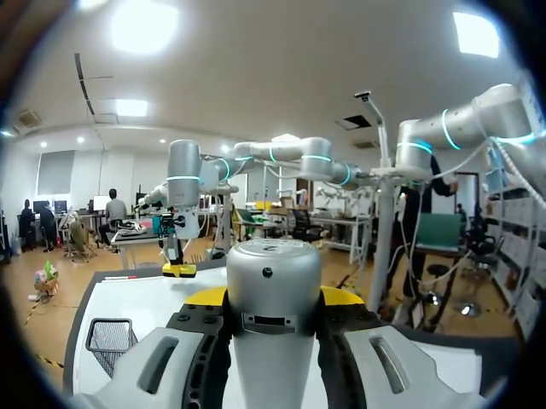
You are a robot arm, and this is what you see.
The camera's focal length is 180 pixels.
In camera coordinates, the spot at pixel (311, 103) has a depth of 2.518 m.
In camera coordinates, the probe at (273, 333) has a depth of 0.071 m.
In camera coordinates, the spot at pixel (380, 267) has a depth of 0.904 m.
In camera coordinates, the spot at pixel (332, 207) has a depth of 3.762 m.
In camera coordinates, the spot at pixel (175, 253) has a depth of 0.443 m.
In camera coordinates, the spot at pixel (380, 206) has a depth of 0.924 m.
